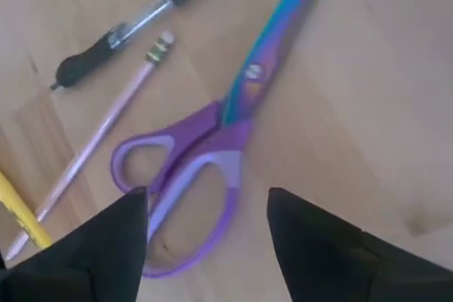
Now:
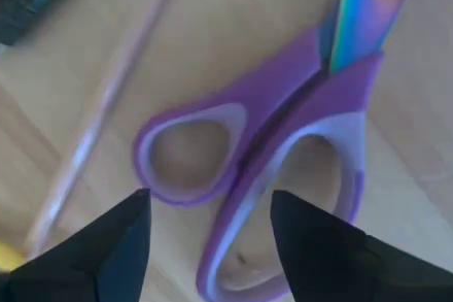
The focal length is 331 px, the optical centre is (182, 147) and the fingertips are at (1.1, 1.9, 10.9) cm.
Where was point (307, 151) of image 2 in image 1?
[208, 172]
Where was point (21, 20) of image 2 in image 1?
[74, 74]
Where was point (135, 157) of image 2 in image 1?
[112, 161]
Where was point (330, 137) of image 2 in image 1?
[219, 165]
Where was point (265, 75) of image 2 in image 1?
[187, 123]
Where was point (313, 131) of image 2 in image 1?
[210, 159]
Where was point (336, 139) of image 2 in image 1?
[221, 167]
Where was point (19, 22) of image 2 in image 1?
[73, 75]
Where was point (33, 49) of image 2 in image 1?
[79, 93]
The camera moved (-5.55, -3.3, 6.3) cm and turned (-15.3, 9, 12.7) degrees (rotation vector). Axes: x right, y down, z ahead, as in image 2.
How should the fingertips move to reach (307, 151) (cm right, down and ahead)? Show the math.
Match in image 1: (208, 172)
Lens distortion: small
Corrected for the turn = (208, 172) rotated by (15.3, -9, -12.7) degrees = (151, 83)
Parallax in x = 151 - 307 = -156 px
Pixels from centre = 151 - 182 = -31 px
Depth = (focal length * move right - pixels from centre * move ahead) / parallax = (331 * (-5.55) - (-31) * 6.3) / (-156) = (-1837.05 - (-195.3)) / (-156) = -1641.75 / (-156) = 10.5 cm
Right of the camera = (x - centre x) * depth / focal length = (307 - 182) * 10.5 / 331 = 4.0 cm
Down from the camera = (y - centre y) * depth / focal length = (151 - 147) * 10.5 / 331 = 0.1 cm
From the fingertips = (right, down, depth) - fingertips = (4.0, 0.1, 10.5) - (1.1, 1.9, 10.9) = (2.9, -1.8, -0.4) cm
Is that point where the fingertips would close? maybe
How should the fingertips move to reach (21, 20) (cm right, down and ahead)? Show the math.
Match in image 1: (74, 74)
Lens distortion: small
Corrected for the turn = (74, 74) rotated by (15.3, -9, -12.7) degrees = (-28, 2)
Parallax in x = -28 - 21 = -49 px
Pixels from centre = -28 - 182 = -210 px
Depth = (focal length * move right - pixels from centre * move ahead) / parallax = (331 * (-5.55) - (-210) * 6.3) / (-49) = (-1837.05 - (-1323)) / (-49) = -514.05 / (-49) = 10.5 cm
Right of the camera = (x - centre x) * depth / focal length = (21 - 182) * 10.5 / 331 = -5.1 cm
Down from the camera = (y - centre y) * depth / focal length = (20 - 147) * 10.5 / 331 = -4.0 cm
From the fingertips = (right, down, depth) - fingertips = (-5.1, -4.0, 10.5) - (1.1, 1.9, 10.9) = (-6.2, -5.9, -0.4) cm
Is that point where the fingertips would close? no
